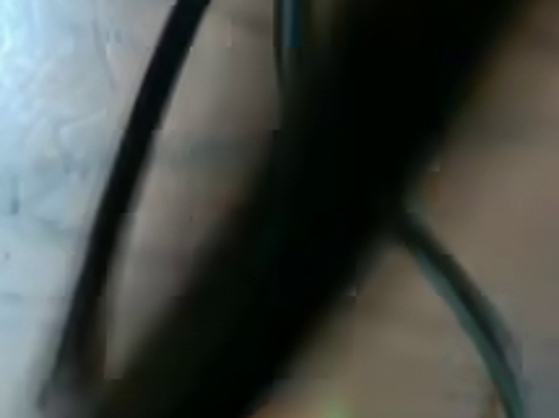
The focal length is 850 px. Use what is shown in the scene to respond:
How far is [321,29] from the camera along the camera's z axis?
0.152 meters

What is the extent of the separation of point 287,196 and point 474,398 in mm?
104

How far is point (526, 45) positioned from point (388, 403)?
12.3 centimetres

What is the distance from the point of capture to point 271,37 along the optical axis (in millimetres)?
152

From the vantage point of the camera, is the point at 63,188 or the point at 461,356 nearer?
the point at 63,188

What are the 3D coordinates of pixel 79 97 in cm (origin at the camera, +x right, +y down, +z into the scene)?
(-3.8, -2.1, 15.6)

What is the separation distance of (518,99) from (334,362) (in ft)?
0.299

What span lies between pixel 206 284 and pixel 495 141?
70mm

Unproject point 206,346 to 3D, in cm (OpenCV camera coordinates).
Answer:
(-1.9, 3.5, 22.0)

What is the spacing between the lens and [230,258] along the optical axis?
19.5 cm

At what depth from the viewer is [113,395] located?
230 mm

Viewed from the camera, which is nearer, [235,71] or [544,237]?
[235,71]

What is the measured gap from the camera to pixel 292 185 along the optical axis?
7.12 inches

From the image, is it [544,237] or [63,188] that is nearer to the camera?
[63,188]

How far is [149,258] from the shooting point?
192 millimetres

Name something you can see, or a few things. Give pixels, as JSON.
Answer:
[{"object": "blurred black cable", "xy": [315, 209]}]

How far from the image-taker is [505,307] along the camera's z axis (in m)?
0.224

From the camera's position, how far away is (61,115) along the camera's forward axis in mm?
158
